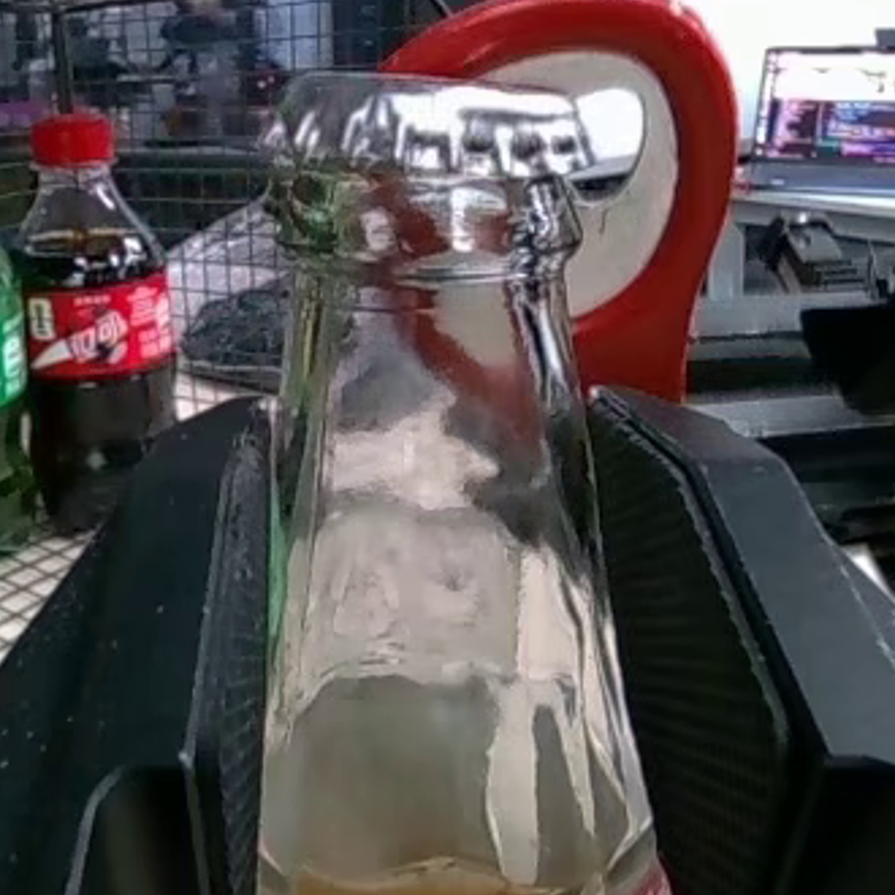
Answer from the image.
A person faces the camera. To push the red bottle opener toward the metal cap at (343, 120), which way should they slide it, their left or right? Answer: right
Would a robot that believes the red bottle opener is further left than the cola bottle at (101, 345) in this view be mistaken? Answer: yes
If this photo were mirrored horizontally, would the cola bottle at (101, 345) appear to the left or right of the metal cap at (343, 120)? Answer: right
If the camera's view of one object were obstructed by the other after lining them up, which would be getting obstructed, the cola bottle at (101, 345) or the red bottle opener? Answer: the cola bottle
